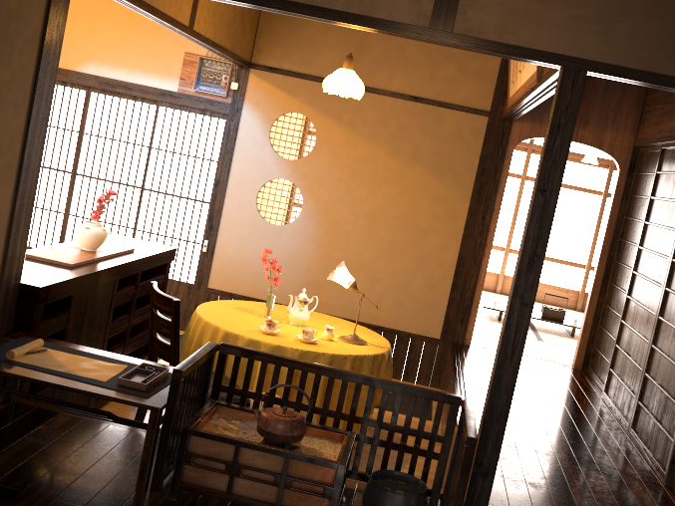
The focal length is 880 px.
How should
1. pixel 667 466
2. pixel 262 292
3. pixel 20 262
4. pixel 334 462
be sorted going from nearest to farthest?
1. pixel 334 462
2. pixel 20 262
3. pixel 667 466
4. pixel 262 292

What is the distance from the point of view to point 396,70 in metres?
7.67

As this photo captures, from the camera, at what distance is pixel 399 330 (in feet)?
25.8

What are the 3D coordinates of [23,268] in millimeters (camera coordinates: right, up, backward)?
(-1610, -78, -4580)

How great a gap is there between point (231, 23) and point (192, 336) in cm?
265

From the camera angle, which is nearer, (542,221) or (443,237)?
(542,221)

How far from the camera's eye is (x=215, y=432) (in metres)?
3.42

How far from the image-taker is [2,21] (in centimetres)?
357

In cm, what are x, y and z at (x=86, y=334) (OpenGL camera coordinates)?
(-141, -46, -501)

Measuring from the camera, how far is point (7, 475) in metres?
3.39

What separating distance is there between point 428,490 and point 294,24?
194 inches

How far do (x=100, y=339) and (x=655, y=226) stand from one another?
3.91 metres

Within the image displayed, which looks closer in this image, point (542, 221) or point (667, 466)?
point (542, 221)

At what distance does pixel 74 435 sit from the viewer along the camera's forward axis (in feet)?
12.8

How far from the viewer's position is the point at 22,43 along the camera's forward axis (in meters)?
3.77

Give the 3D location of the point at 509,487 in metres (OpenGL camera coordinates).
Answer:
(0.85, -1.16, -4.37)

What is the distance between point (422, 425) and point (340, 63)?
14.8 feet

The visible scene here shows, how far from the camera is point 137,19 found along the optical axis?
789cm

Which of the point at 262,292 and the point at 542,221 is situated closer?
the point at 542,221

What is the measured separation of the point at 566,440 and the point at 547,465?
625 millimetres

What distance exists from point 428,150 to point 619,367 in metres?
2.47

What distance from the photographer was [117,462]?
146 inches

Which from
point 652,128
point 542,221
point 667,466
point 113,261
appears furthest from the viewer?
point 652,128
